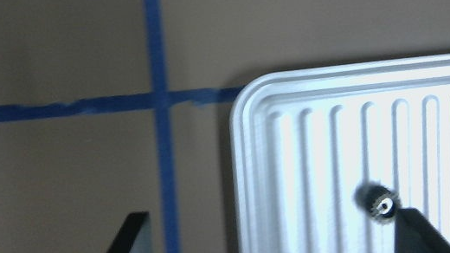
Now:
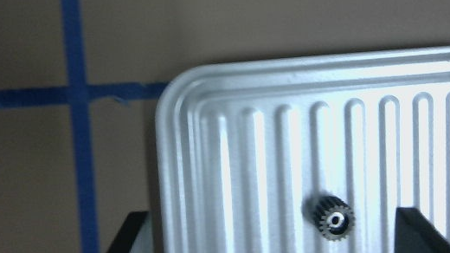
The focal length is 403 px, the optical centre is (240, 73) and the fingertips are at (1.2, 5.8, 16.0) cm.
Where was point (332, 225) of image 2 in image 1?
[381, 211]
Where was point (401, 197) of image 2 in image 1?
[440, 185]
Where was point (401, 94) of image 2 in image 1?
[440, 94]
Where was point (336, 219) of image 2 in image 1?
[384, 206]
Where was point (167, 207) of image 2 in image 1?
[239, 197]
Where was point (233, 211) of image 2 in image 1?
[295, 200]
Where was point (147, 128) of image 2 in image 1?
[220, 128]
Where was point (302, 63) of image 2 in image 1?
[353, 68]
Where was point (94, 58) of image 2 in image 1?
[174, 68]
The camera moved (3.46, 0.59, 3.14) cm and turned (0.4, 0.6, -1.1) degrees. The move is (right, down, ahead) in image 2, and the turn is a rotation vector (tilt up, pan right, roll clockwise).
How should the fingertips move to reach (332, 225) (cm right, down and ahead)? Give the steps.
Same point in image 1: (381, 211)
Lens distortion: small
Without the rotation = (381, 211) rotated by (-0.4, -0.6, 1.1) degrees = (374, 216)
Shift in x = 374 - 332 = 42 px
Pixels from centre = 374 - 240 = 134 px
Depth = (focal length · move right - pixels from centre · move ahead) / shift = (403 · 3.46 - 134 · 3.14) / 42 = (1394.38 - 420.76) / 42 = 973.62 / 42 = 23.2 cm
Right of the camera = (x - centre x) · depth / focal length = (332 - 240) · 23.2 / 403 = 5.3 cm
Down from the camera = (y - centre y) · depth / focal length = (225 - 73) · 23.2 / 403 = 8.8 cm
From the fingertips = (right, down, depth) - fingertips = (5.3, 8.8, 23.2) - (1.2, 5.8, 16.0) = (4.1, 3.0, 7.2) cm
Between the fingers? no
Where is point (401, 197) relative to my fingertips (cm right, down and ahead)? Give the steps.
Same point in image 1: (440, 185)
Lens distortion: small
Without the rotation = (440, 185) rotated by (-0.4, -0.6, 1.1) degrees = (433, 191)
Shift in x = 433 - 401 = 32 px
Pixels from centre = 433 - 240 = 193 px
Depth = (focal length · move right - pixels from centre · move ahead) / shift = (403 · 3.46 - 193 · 3.14) / 32 = (1394.38 - 606.02) / 32 = 788.36 / 32 = 24.6 cm
Right of the camera = (x - centre x) · depth / focal length = (401 - 240) · 24.6 / 403 = 9.8 cm
Down from the camera = (y - centre y) · depth / focal length = (197 - 73) · 24.6 / 403 = 7.6 cm
From the fingertips = (right, down, depth) - fingertips = (9.8, 7.6, 24.6) - (1.2, 5.8, 16.0) = (8.6, 1.8, 8.6) cm
Between the fingers? no
